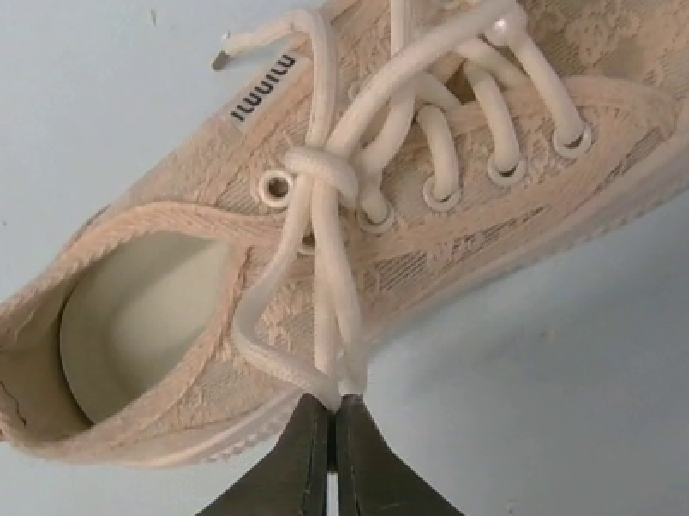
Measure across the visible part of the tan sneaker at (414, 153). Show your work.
Physical size ≈ 7.8 cm
Edges: (325, 9), (490, 275)
Size in pixels = √((490 − 325)² + (275 − 9)²) = 313 px
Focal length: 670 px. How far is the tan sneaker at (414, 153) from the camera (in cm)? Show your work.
Depth = focal length × physical size ÷ size in pixels = 670 × 7.8 ÷ 313 = 16.7 cm
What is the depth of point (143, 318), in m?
0.199
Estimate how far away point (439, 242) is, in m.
0.155
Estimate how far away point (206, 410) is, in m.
0.167
